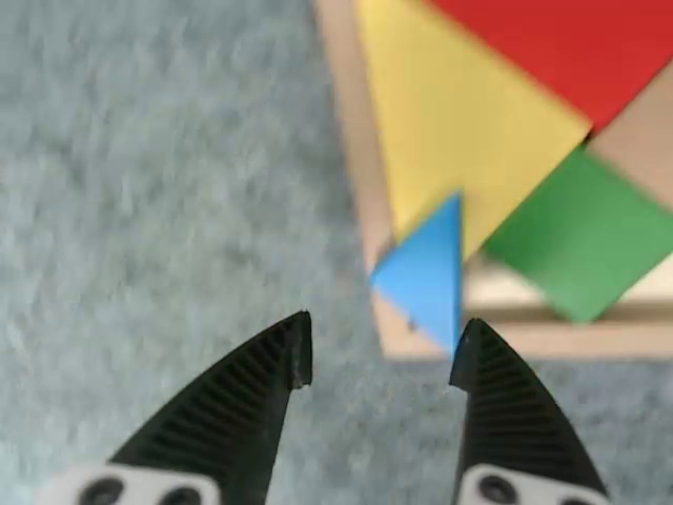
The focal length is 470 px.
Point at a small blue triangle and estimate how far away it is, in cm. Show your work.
Position in the image: (427, 274)
Edges: (371, 273), (462, 273)
Apparent size = 462 - 371 = 91 px
Physical size ~ 2.6 cm
Depth = focal length * physical size / apparent size = 470 * 2.6 / 91 = 13.4 cm
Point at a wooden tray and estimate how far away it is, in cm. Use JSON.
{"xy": [347, 125], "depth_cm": 13.2}
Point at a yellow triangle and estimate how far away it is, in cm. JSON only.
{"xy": [463, 117], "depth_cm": 12.1}
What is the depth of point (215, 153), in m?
0.155
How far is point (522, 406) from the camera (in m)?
0.093
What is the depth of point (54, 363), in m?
0.225
